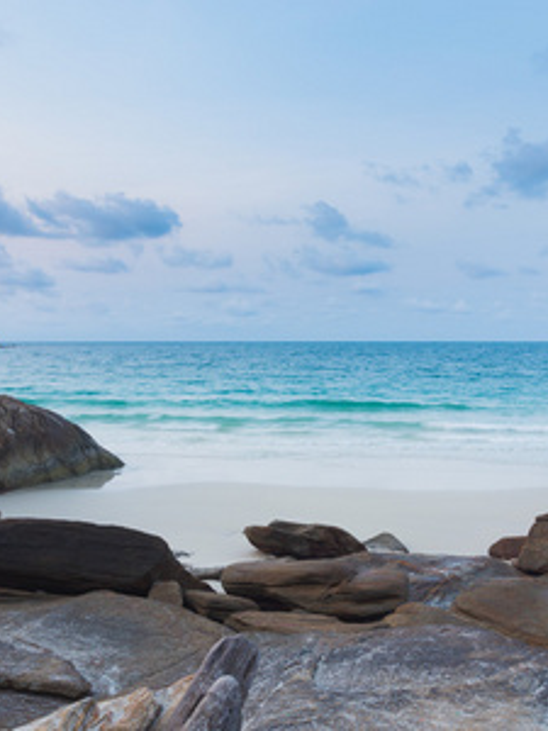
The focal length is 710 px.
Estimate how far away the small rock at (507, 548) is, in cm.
767.6
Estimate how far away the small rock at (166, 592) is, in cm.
563.5
